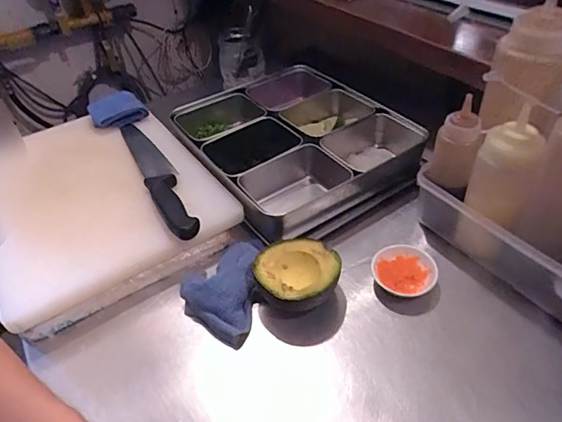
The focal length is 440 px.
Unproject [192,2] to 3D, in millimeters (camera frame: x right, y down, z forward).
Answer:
(-244, -573, 1207)

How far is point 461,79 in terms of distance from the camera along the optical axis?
62.1 cm

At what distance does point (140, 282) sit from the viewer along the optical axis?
0.531 meters

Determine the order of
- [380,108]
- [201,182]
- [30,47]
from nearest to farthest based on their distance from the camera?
[201,182]
[380,108]
[30,47]

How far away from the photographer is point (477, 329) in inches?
19.11

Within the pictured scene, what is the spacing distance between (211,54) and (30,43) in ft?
1.491

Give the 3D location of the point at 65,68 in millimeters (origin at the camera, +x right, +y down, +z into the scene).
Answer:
(-585, -387, 1192)

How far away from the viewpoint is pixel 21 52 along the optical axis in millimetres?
1061

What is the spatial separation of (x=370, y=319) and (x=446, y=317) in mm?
85

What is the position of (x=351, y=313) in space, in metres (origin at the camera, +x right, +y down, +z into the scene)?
(0.082, 0.119, 0.509)

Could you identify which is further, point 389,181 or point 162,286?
point 389,181

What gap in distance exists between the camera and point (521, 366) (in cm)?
45.5

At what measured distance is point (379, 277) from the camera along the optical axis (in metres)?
0.512

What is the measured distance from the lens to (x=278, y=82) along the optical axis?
0.832 meters

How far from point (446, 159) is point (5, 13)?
1.057 meters

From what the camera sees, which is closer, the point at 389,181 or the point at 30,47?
the point at 389,181

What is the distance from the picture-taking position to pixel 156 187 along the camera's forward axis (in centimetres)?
57.2

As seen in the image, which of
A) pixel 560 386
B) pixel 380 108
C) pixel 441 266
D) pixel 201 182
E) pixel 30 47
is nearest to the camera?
pixel 560 386

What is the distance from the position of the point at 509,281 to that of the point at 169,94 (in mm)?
1060

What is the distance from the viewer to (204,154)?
642 mm

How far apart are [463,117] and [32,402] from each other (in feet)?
1.542

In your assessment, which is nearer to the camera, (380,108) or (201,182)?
(201,182)

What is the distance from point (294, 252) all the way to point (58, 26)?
0.917 meters
